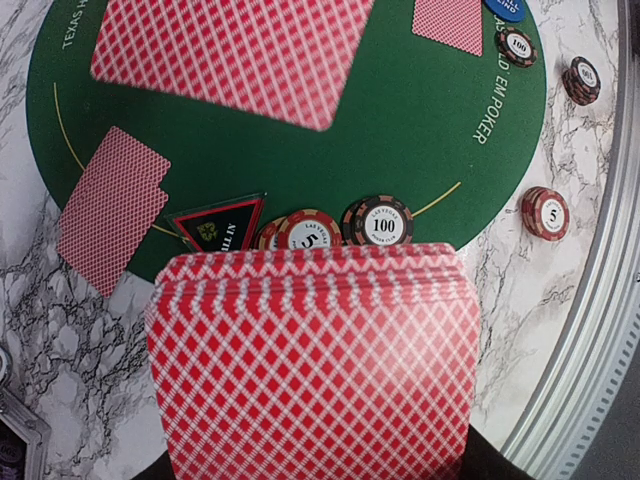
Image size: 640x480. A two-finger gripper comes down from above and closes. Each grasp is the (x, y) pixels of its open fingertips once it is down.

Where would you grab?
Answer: [[535, 173], [546, 254]]

